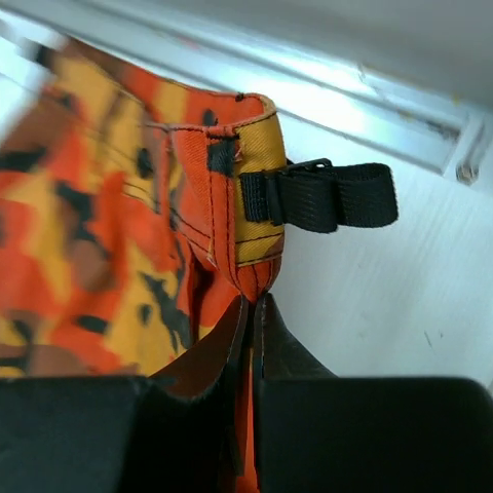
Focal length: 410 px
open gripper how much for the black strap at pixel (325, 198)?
Somewhere near 2.0 cm.

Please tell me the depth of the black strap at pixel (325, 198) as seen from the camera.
Depth: 10.5 cm.

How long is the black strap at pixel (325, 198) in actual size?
4.2 cm or so.

